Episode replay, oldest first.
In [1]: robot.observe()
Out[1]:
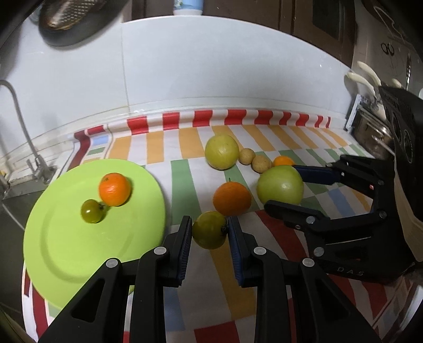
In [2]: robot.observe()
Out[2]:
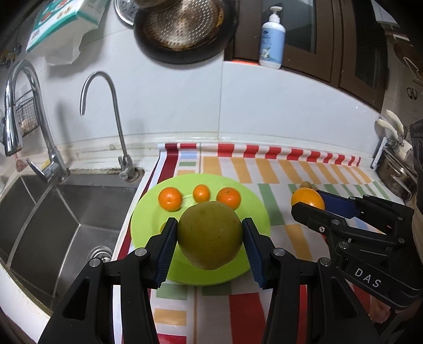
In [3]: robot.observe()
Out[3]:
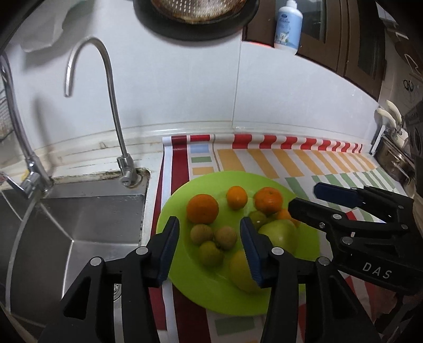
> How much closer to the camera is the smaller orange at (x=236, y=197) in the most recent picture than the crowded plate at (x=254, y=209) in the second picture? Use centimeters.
4.7 cm.
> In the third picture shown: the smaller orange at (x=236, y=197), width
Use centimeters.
About 3.1 cm.
